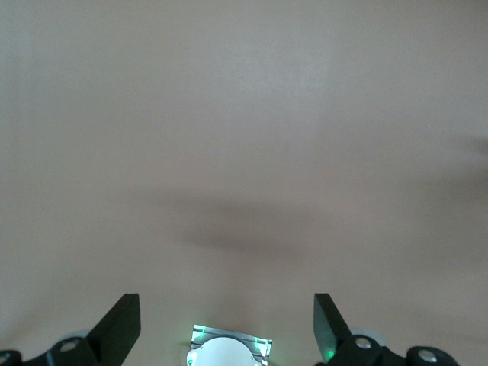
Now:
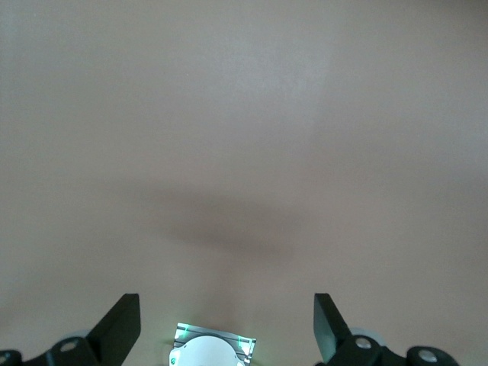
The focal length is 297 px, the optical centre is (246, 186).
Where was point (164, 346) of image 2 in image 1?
[181, 348]
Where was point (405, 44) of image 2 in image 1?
[409, 32]
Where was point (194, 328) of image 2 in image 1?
[210, 329]
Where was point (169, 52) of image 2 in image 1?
[172, 58]
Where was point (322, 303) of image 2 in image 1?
on the gripper
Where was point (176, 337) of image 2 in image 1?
[193, 339]
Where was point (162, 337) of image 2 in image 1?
[179, 339]
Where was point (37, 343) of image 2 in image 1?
hidden
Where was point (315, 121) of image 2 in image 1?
[320, 117]
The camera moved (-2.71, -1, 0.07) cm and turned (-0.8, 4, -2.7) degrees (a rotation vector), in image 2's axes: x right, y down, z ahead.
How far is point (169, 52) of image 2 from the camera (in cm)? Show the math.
In image 1: (172, 58)
Lens distortion: small
Corrected for the turn = (172, 58) rotated by (0.8, -4, 2.7) degrees = (155, 47)
Parallax in x = 155 - 169 = -14 px
Pixels from centre = 155 - 246 = -91 px
Depth = (focal length * move right - pixels from centre * move ahead) / parallax = (297 * (-2.71) - (-91) * 0.07) / (-14) = (-804.87 - (-6.37)) / (-14) = -798.5 / (-14) = 57.0 cm
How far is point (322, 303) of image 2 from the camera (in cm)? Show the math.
In image 1: it moves with the camera, so can't triangulate
Depth ≈ 13.8 cm
